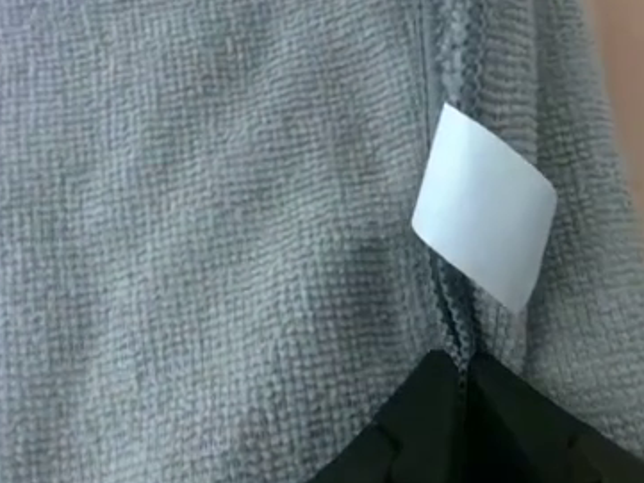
> Give me the depth of the spot at pixel x=99, y=257. Use mm.
124 mm
> What's the depth to the spot at pixel x=148, y=305? Use mm.
118 mm
> Check: the spot at pixel x=255, y=209 nearer than 60 mm to camera?
nope
> How far is the spot at pixel x=90, y=277 from where the picture was taken? Use mm.
123 mm
> Estimate the true distance between the spot at pixel x=255, y=209 and the spot at pixel x=99, y=257. Use mm.
33 mm
